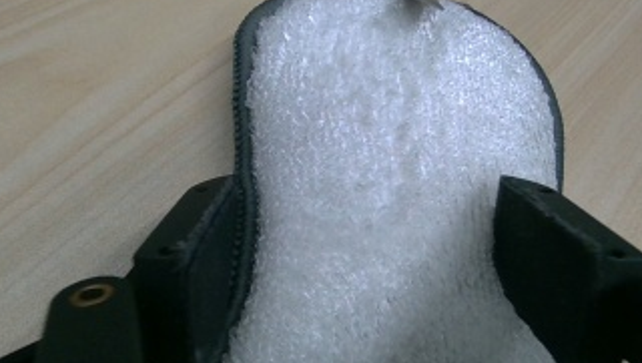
1. Quick one: depth of the point at (187, 271), in cm? Use a full sentence.
The range from the camera to the point at (187, 271) is 6.5 cm.
2. From the camera's point of view, is the point at (526, 293) or the point at (342, 107) farther away? Use a full sentence.
Looking at the point at (342, 107) and the point at (526, 293), the one further back is the point at (342, 107).
3. I want the one farther from the camera, the point at (614, 347) or the point at (135, 161). Use a full sentence.
Checking the point at (614, 347) against the point at (135, 161), the farther from the camera turns out to be the point at (135, 161).
4. How far off is the point at (416, 265) from whoever took this picture, in cm? Use a full sentence.
The point at (416, 265) appears at a camera distance of 9.3 cm.
5. What distance separates the point at (342, 107) from the point at (187, 271), in cm? Use a full sentence.
The point at (342, 107) and the point at (187, 271) are 6.0 cm apart.
